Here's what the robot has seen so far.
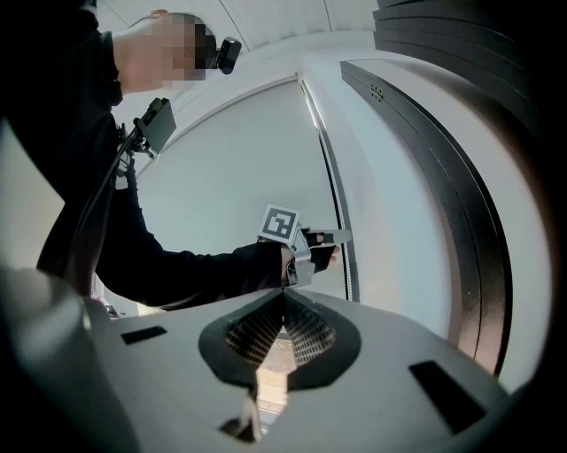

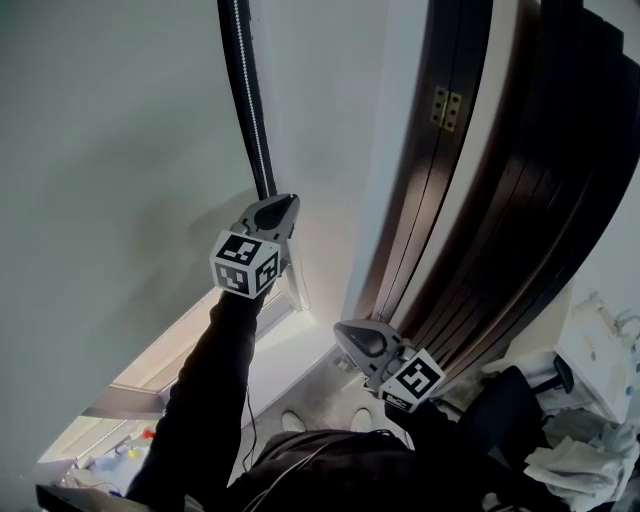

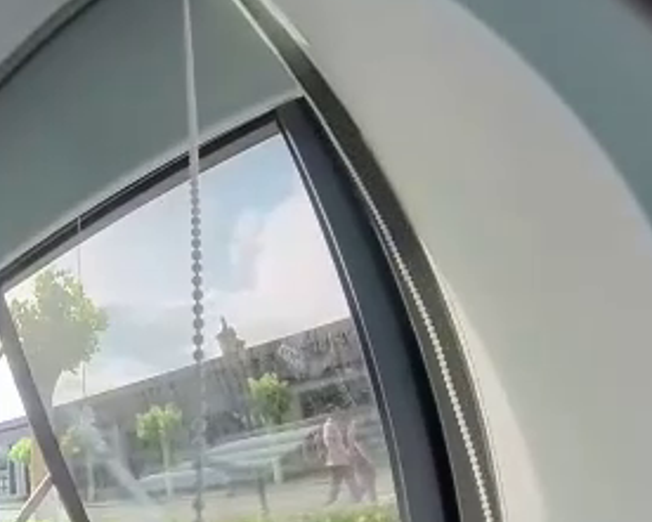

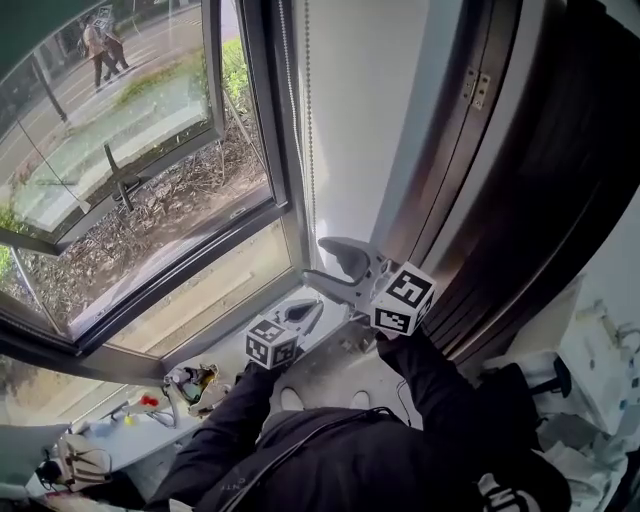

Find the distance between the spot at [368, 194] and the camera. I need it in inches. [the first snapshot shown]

8.7 in

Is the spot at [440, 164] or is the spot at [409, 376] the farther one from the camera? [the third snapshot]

the spot at [409, 376]

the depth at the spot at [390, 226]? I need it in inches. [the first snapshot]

6.0 in

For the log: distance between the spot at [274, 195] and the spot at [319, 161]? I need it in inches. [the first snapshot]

9.0 in

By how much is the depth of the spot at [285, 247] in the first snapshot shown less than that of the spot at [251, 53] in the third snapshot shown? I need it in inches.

12.2 in

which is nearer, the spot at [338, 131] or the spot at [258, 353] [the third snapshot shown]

the spot at [338, 131]

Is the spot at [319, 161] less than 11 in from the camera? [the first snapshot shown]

no

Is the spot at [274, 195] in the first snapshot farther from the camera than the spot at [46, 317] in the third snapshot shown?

no

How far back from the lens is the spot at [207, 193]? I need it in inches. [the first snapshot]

26.1 in

